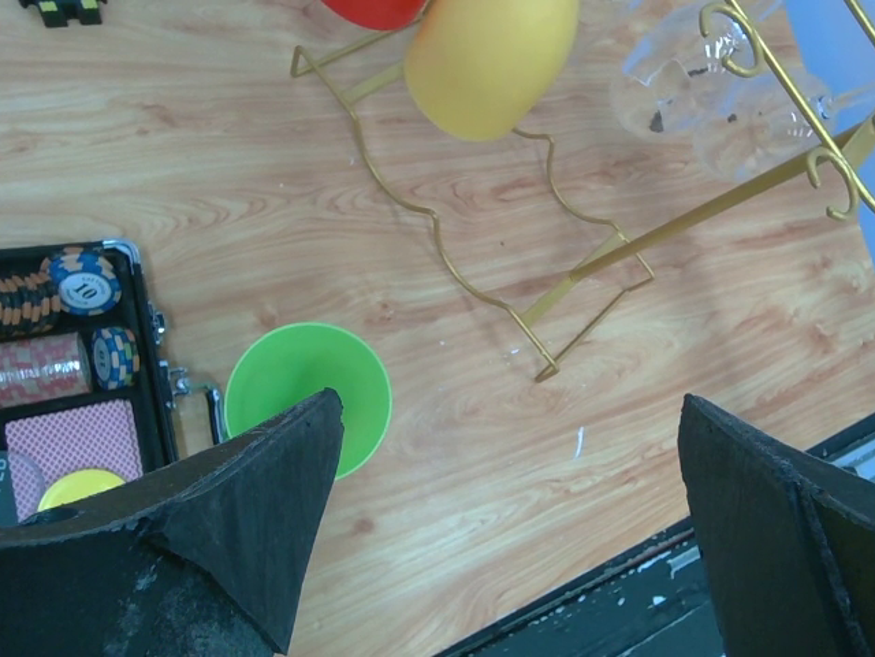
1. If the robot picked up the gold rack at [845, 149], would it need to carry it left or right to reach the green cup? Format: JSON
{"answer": "left"}
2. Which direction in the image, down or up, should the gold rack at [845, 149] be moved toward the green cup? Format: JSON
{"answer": "down"}
